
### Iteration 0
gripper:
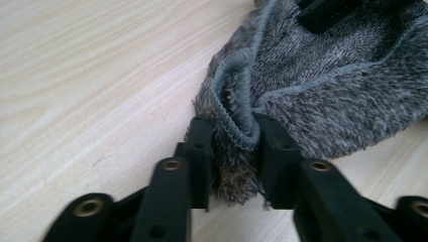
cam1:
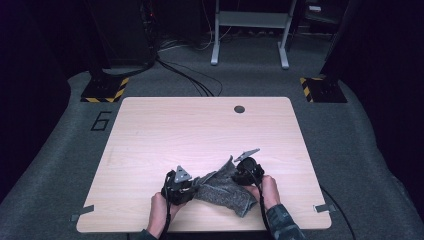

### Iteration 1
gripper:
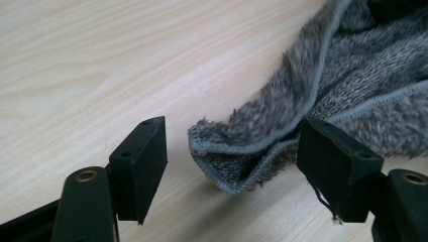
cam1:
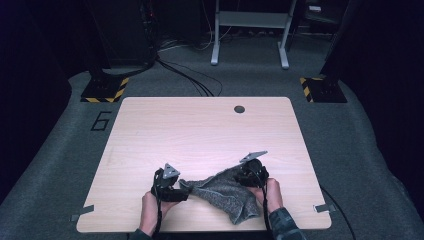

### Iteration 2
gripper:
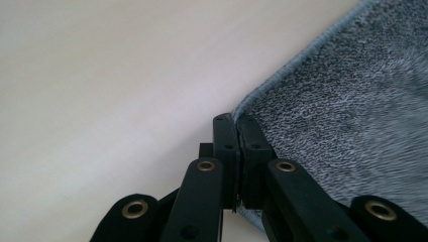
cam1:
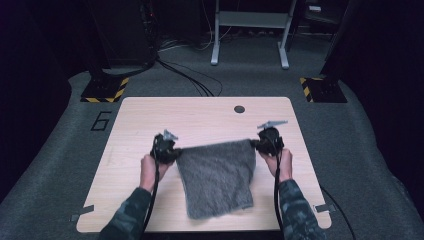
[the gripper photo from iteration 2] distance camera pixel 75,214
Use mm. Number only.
159
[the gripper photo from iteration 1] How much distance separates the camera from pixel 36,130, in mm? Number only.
139
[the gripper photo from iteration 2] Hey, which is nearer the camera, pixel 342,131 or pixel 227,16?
pixel 342,131
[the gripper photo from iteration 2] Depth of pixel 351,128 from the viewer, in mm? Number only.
171
